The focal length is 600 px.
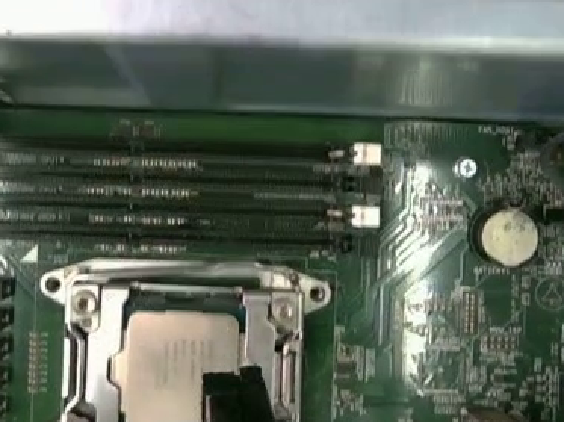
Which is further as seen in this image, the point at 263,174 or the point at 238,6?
the point at 263,174

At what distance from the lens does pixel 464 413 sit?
0.23 metres

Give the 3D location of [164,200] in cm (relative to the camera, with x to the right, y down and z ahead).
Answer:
(-4.2, -0.4, 21.0)

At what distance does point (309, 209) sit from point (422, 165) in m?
0.04

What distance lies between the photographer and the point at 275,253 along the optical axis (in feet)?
0.71

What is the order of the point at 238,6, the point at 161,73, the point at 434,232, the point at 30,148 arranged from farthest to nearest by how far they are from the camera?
the point at 434,232 → the point at 30,148 → the point at 161,73 → the point at 238,6

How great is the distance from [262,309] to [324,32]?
15.5cm

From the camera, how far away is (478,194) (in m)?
0.23

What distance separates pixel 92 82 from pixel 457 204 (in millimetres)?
135

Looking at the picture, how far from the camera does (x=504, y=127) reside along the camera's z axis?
0.22 metres

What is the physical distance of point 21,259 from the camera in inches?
8.10

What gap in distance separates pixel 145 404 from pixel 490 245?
132mm

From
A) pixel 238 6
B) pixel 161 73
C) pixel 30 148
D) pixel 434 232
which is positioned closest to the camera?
pixel 238 6

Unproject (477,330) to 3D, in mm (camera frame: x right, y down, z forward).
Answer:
(69, 42, 229)

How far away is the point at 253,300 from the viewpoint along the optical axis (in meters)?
0.21

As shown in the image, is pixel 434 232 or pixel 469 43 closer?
pixel 469 43

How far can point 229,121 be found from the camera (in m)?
0.21

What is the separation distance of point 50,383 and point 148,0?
18.2 cm

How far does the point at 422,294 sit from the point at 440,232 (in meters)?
0.02

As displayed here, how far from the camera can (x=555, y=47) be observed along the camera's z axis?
0.07 metres

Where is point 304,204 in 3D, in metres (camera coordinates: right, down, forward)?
(0.007, -0.002, 0.215)

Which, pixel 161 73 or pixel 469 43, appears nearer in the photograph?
pixel 469 43

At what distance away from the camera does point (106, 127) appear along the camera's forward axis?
20.6 centimetres
